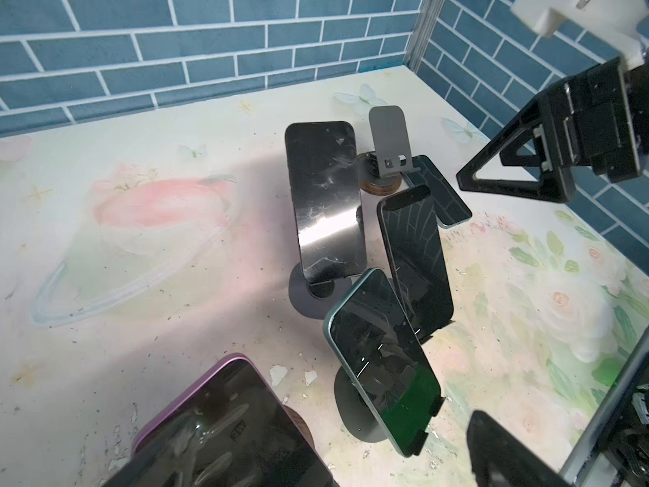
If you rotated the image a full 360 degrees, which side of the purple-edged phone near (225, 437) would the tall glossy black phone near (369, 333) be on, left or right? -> right
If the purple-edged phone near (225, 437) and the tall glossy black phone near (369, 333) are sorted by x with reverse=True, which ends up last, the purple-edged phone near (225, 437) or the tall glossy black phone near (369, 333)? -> the purple-edged phone
